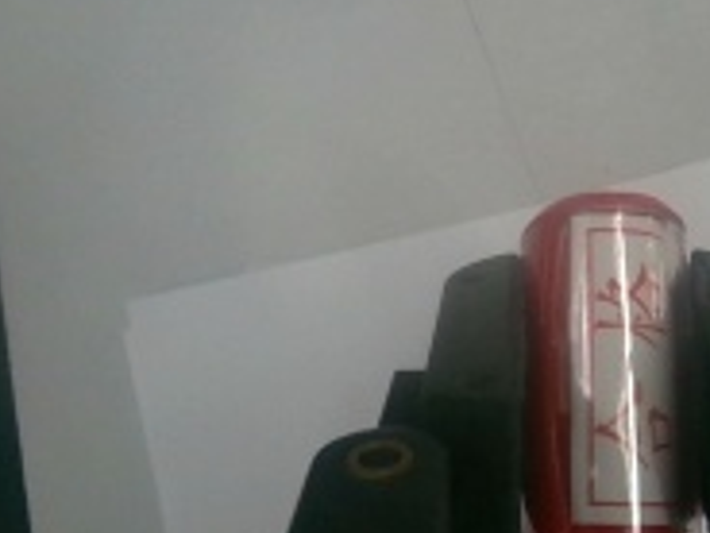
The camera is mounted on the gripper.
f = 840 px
<question>Tell me the distance from the viewpoint to the red stamp at x=603, y=376. (Unit: centimeters)</question>
<answer>8.7 cm</answer>
<question>Estimate the distance from the camera to the paper sheet at x=295, y=376. (Unit: centimeters)</question>
<answer>16.3 cm</answer>
<question>What distance is there between the paper sheet at x=295, y=376 and the red stamp at x=603, y=376 in centimeters?</question>
<answer>8.5 cm</answer>
<question>Give me the range from the camera to the spot at x=534, y=287. (Unit: centimeters)</question>
<answer>9.7 cm</answer>
<question>Estimate the camera's range to the spot at x=90, y=137. (Unit: centimeters)</question>
<answer>18.9 cm</answer>
<question>So how far away from us is the spot at x=395, y=222 in this picture in centimeters?</question>
<answer>17.3 cm</answer>
<question>Between the spot at x=106, y=218 and the spot at x=557, y=353, which is nearer the lens?</question>
<answer>The spot at x=557, y=353</answer>
